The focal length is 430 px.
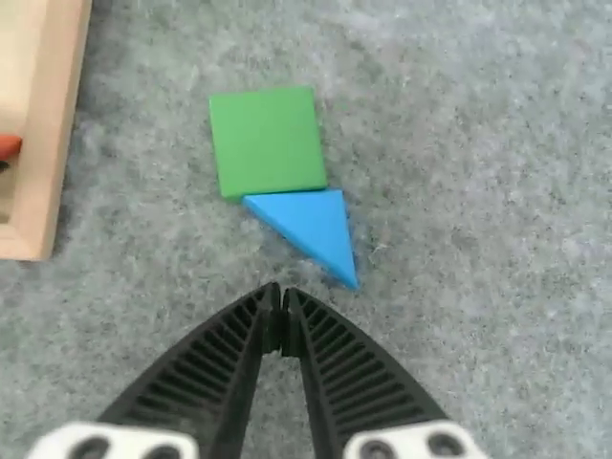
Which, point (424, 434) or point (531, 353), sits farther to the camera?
point (531, 353)

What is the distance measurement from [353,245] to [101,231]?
3.33 inches

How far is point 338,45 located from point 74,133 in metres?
0.101

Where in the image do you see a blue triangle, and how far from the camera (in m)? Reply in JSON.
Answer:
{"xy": [306, 230], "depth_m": 0.144}

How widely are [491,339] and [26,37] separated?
194mm

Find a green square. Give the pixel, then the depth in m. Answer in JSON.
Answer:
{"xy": [269, 141], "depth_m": 0.145}

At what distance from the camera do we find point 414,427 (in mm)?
77

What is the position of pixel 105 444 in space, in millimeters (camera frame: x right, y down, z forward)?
(-34, 35, 71)

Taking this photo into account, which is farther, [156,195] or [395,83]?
[395,83]

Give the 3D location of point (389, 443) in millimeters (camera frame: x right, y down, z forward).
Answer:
(13, 36, 73)

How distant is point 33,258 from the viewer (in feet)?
0.408

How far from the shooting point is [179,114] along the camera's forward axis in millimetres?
151

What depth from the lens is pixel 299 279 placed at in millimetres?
151

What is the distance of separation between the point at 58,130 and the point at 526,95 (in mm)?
185

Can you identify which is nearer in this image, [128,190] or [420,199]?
[128,190]

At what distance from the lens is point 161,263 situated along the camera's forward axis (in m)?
0.140

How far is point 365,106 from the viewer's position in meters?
0.170

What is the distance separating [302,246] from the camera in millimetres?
145

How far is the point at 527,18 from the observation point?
7.87 inches
